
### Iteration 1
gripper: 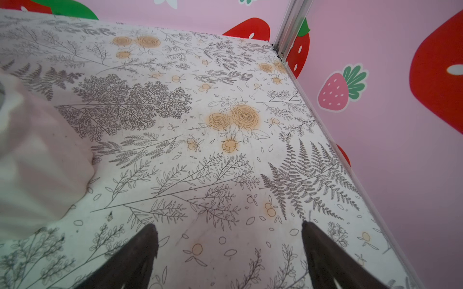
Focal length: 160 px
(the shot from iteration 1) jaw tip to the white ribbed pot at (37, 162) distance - 13.0 cm.

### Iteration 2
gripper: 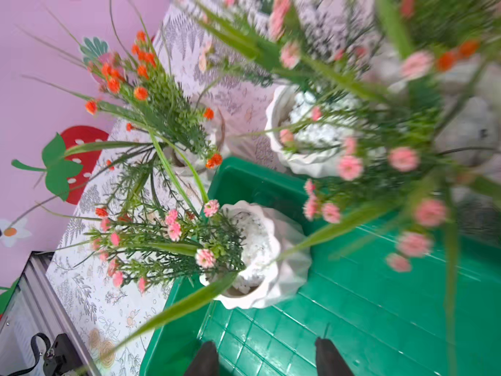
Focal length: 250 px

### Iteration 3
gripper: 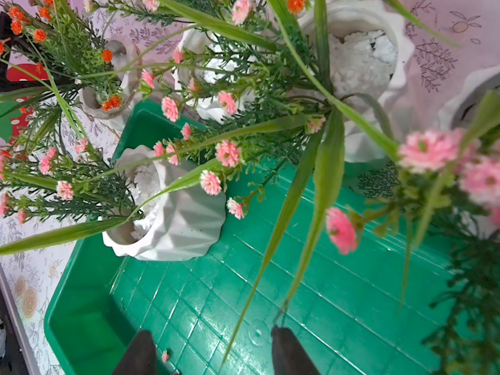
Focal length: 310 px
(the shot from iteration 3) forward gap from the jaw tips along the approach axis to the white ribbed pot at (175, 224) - 13.7 cm.
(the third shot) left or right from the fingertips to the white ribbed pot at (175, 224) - Left.
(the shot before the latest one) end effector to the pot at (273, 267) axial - 9.7 cm.
